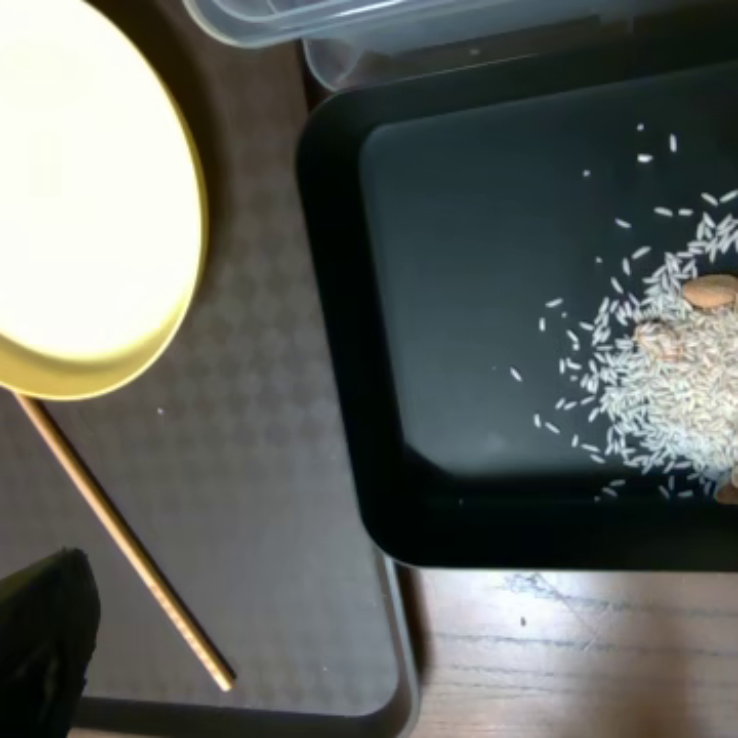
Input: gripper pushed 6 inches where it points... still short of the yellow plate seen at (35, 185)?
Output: yes
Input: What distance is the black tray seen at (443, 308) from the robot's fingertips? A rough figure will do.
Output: 20 centimeters
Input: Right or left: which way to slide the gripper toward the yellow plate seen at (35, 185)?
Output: left
